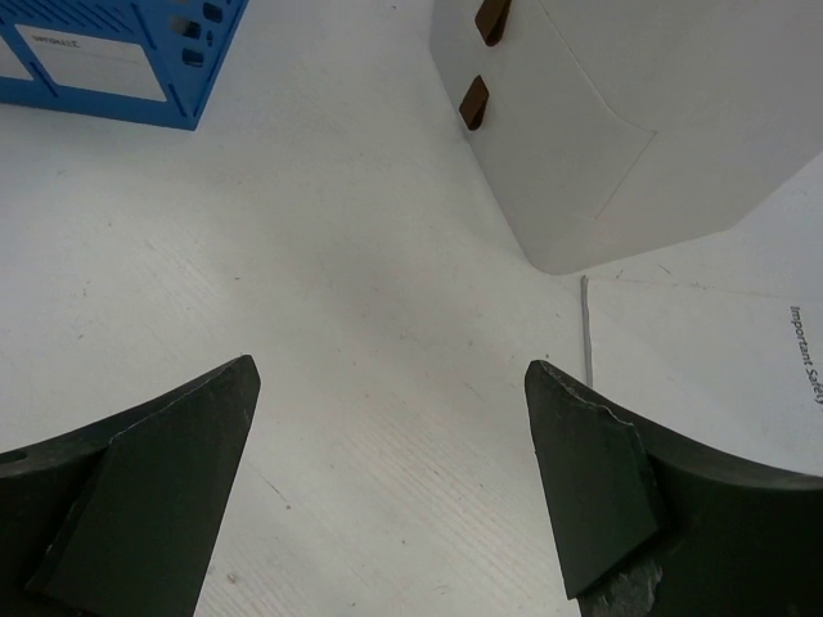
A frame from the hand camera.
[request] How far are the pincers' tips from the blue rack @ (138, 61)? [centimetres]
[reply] roughly 34.0 centimetres
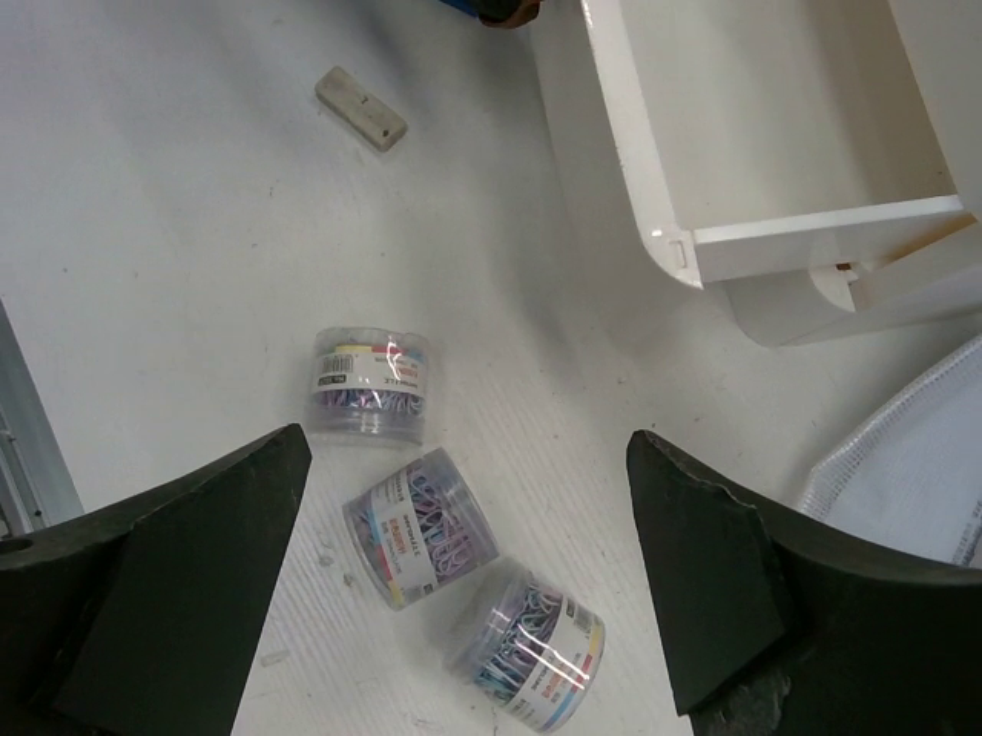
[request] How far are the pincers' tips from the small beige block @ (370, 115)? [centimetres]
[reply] roughly 26.3 centimetres
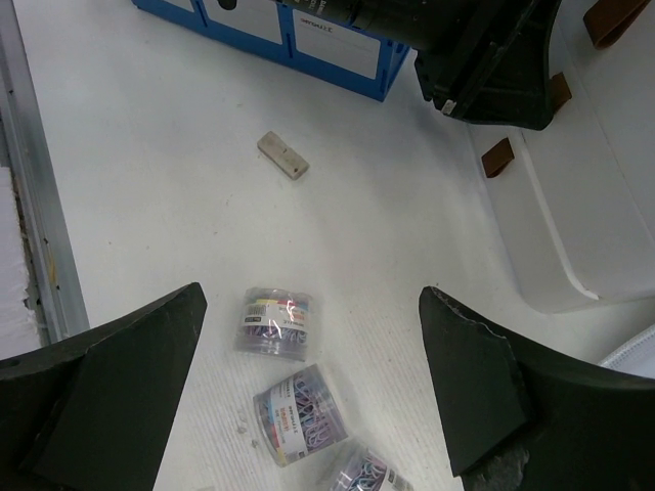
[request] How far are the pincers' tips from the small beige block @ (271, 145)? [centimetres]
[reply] roughly 28.1 centimetres
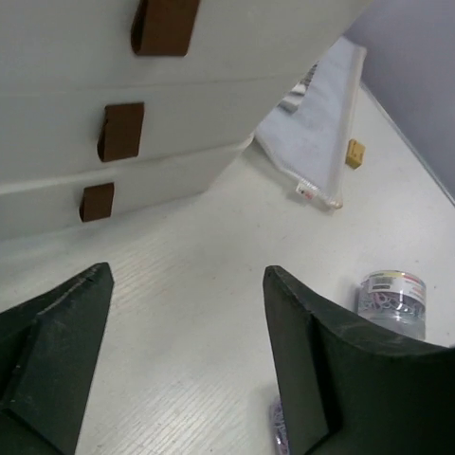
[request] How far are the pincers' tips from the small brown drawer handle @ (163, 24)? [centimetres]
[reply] roughly 9.3 centimetres
